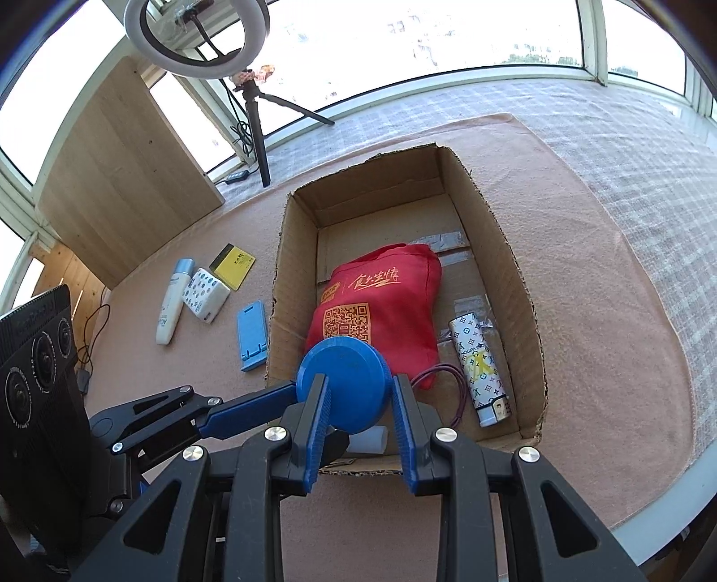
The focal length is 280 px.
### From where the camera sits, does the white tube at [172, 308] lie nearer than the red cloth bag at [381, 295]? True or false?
false

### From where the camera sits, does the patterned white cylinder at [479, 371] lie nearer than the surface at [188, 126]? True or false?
true

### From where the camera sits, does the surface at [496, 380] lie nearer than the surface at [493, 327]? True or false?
true

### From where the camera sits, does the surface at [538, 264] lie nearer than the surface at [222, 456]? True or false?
false

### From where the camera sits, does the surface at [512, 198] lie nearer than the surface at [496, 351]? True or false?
false

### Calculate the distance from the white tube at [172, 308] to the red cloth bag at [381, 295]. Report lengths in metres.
approximately 0.33 metres

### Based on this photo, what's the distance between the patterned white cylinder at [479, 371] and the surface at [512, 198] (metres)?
approximately 0.19 metres

